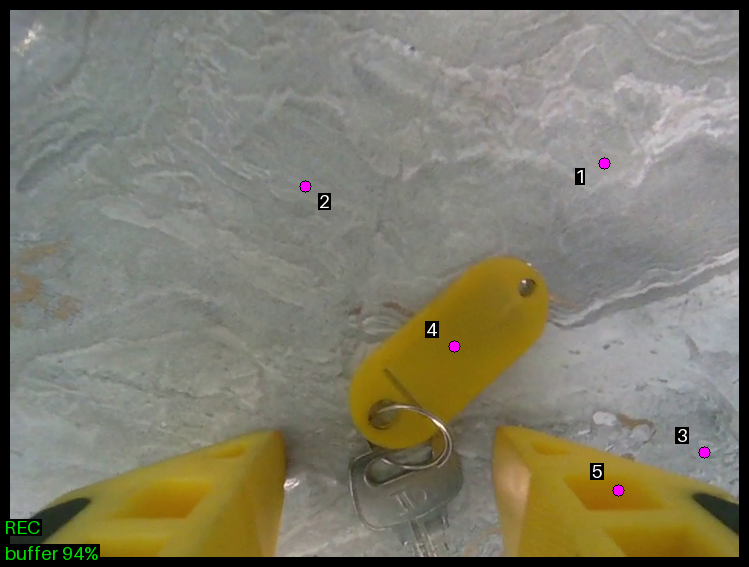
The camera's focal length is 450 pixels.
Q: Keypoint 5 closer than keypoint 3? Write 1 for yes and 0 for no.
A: 1
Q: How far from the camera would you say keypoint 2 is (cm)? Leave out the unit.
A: 8.5
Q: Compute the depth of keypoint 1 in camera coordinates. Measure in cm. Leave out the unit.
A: 9.2
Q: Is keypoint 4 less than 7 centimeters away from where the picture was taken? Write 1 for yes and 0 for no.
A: 0
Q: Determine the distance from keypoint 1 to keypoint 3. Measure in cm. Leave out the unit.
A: 7.8
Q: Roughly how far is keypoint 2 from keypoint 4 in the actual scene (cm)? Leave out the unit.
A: 4.4
